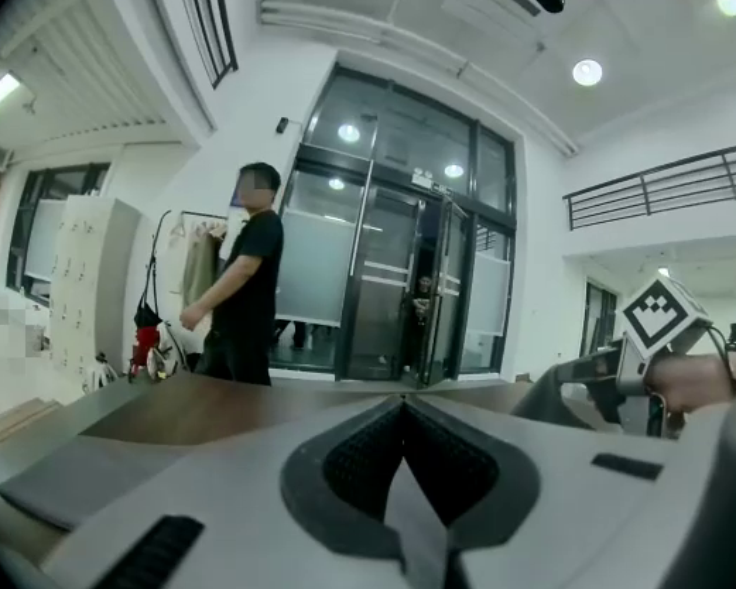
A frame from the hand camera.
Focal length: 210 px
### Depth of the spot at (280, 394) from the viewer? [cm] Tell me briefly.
49 centimetres.

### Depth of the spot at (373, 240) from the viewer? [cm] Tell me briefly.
254 centimetres.

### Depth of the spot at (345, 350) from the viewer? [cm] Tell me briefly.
245 centimetres.

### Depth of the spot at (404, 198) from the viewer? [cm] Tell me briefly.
259 centimetres.

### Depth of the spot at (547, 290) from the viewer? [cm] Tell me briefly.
283 centimetres.

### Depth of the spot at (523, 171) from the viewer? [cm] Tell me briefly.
280 centimetres.

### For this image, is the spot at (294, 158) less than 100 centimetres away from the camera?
No

